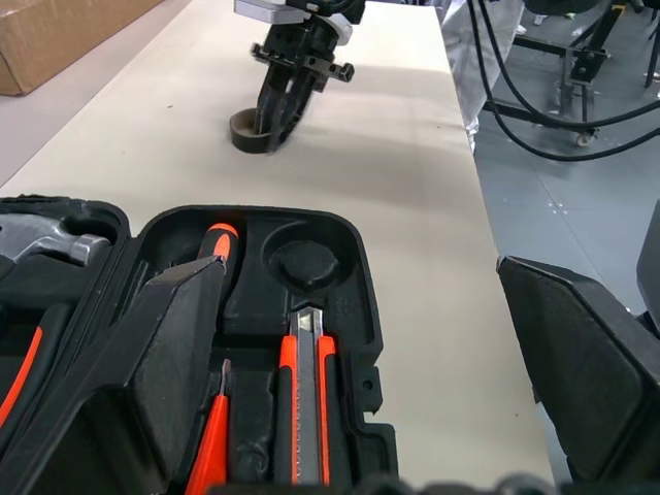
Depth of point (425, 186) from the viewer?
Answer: Approx. 34.2 cm.
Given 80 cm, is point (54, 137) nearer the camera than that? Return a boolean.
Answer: True
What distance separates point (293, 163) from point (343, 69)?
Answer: Approx. 8.7 cm.
